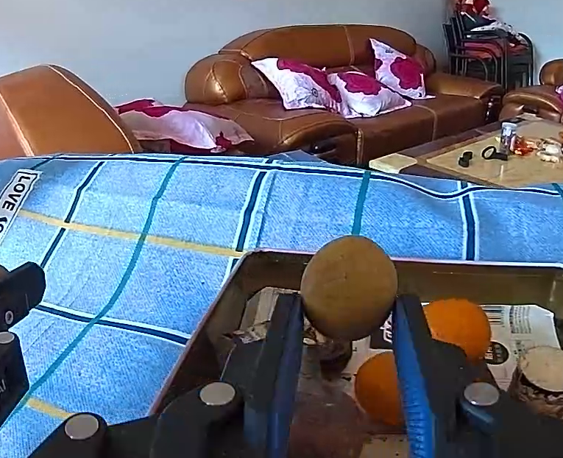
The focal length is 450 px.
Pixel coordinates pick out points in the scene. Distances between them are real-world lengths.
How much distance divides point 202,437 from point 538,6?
446.1 centimetres

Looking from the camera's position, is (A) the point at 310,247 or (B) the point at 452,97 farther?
(B) the point at 452,97

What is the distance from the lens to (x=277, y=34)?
2.573m

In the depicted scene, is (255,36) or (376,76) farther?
(376,76)

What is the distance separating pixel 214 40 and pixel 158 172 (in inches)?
95.98

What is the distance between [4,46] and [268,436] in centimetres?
238.3

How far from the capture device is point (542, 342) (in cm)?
23.7

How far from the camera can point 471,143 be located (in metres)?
1.696

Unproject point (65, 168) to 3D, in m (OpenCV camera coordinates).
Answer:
(-0.207, -0.053, 0.393)

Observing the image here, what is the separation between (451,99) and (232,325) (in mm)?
3036

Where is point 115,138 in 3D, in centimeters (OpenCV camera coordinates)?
(-41.9, -21.7, 106.3)

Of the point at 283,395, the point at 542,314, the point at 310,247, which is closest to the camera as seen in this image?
the point at 283,395

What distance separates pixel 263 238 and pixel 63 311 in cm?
15.6

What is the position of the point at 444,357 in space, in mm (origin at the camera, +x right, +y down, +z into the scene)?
(34, 28, 89)

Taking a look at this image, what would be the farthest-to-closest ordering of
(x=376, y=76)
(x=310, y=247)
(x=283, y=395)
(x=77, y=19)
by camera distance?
(x=376, y=76) > (x=77, y=19) > (x=310, y=247) > (x=283, y=395)

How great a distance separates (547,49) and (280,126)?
3007 millimetres

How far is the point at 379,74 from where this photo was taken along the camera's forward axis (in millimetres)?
2780

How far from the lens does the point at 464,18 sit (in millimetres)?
3388

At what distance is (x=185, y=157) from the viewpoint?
38.7 cm

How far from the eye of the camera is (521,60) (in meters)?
3.340

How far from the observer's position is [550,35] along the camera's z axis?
3.289 m

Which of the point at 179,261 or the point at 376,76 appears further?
the point at 376,76

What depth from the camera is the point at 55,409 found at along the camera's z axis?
0.696 feet
